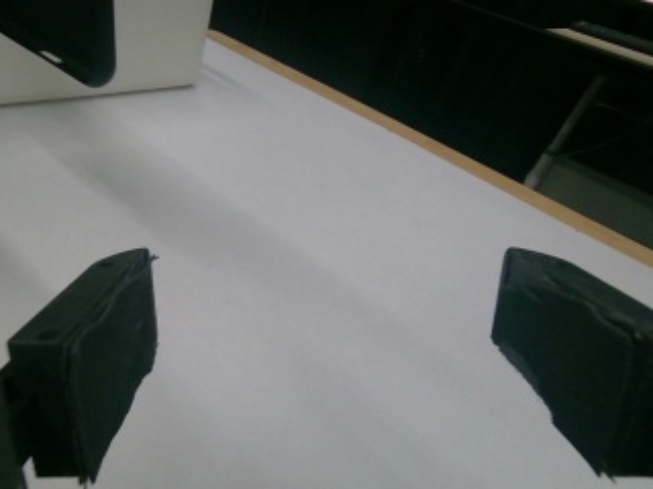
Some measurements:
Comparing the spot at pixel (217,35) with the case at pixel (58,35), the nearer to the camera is the case at pixel (58,35).
